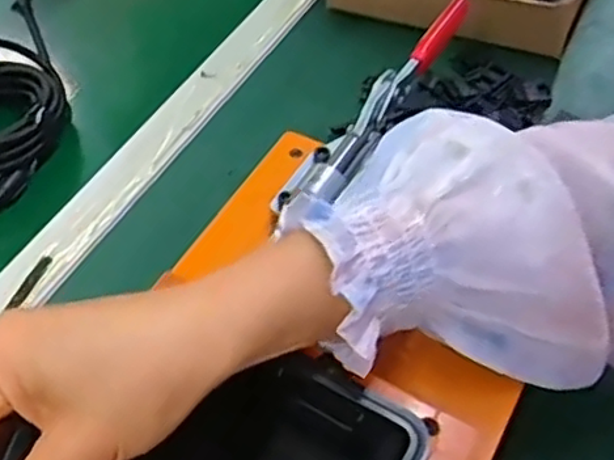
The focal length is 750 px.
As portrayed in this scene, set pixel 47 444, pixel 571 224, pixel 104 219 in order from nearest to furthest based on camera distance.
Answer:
pixel 47 444 < pixel 571 224 < pixel 104 219

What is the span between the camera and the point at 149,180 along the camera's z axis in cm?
54.2

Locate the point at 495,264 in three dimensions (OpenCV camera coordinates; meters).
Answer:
(0.073, 0.013, 0.312)

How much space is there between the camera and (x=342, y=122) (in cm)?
59.5

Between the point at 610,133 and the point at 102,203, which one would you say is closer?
the point at 610,133

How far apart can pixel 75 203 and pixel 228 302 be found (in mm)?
266

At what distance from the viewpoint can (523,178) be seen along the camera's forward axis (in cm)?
31.6

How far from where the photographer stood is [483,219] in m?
0.310

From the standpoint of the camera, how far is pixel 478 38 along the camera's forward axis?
2.113 feet

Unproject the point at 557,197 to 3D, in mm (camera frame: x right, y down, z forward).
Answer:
(99, -14, 320)

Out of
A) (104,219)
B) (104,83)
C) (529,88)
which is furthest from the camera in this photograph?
(104,83)

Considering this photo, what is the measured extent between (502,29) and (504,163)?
340mm

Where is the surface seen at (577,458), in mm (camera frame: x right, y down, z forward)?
(149, 127, 451)

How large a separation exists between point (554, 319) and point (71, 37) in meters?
1.081

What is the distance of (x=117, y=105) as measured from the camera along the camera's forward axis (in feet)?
4.275

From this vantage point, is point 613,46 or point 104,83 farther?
point 104,83

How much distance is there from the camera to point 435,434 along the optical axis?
1.061 feet

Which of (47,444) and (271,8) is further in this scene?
(271,8)

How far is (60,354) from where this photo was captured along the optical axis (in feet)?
0.832

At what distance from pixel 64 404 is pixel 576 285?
0.207 m

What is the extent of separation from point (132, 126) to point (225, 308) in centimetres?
110.6

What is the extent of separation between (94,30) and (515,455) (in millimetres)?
990

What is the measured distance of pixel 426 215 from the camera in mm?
311
